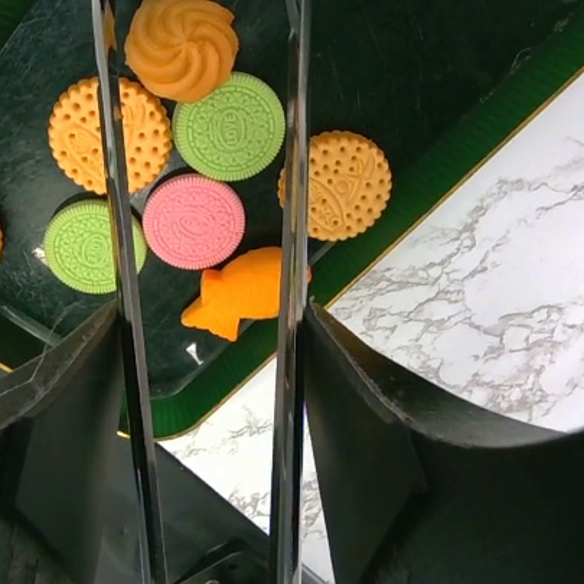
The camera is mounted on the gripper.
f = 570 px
[request] If the camera pans left, will the orange swirl drift toward the middle of the frame?
[reply] yes
[request] If a crop mistakenly cut the part of the dark green tray near (x=439, y=7) out of the photo, which half was removed, right or left?
[reply] right
[request] Is a small rightward camera yaw a good way to centre the pink round near (x=193, y=219)?
[reply] no
[request] If this photo were flipped left-to-right, on which side would the dark green tray near (x=439, y=7) appear, right or left?
[reply] left
[request] In normalised coordinates running from -1 at the right edge to +1 at the left edge, is the orange swirl's horizontal coordinate positive or negative?
[reply] positive
